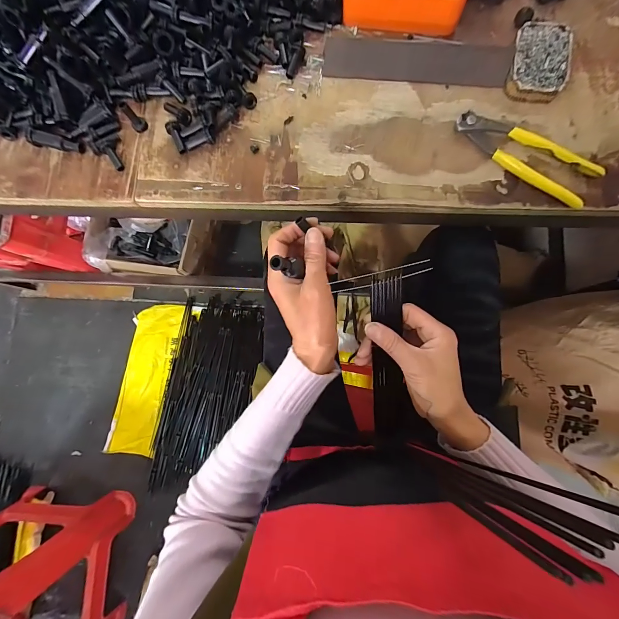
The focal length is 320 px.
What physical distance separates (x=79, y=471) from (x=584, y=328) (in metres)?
1.471

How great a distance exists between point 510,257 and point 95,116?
1053 millimetres

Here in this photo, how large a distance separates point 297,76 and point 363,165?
14.7 centimetres

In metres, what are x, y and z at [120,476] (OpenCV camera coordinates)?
(-0.616, 0.545, 1.040)

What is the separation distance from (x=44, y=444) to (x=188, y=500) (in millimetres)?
1071

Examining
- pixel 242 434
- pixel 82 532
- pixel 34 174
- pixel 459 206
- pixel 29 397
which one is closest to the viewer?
pixel 242 434

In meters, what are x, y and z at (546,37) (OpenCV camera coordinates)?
(0.270, -0.309, 0.362)

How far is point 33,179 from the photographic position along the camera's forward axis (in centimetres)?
40.9

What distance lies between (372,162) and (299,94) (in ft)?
0.429

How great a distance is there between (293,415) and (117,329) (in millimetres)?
1038

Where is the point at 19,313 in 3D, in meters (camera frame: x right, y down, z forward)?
(-1.043, 0.014, 1.143)

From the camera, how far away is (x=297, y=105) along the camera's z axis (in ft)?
1.312

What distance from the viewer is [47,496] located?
1.037m

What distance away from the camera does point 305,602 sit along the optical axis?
170 millimetres

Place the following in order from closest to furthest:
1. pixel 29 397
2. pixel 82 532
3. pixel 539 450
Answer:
1. pixel 539 450
2. pixel 82 532
3. pixel 29 397

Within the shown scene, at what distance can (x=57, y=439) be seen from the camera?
1.072 m

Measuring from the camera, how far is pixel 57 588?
3.362 feet

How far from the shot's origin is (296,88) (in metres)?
0.401

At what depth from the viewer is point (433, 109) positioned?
38.5 cm

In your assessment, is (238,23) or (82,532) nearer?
(238,23)

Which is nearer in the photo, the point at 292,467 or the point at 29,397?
the point at 292,467

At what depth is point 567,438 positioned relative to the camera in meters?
0.609

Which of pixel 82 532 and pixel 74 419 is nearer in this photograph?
pixel 82 532
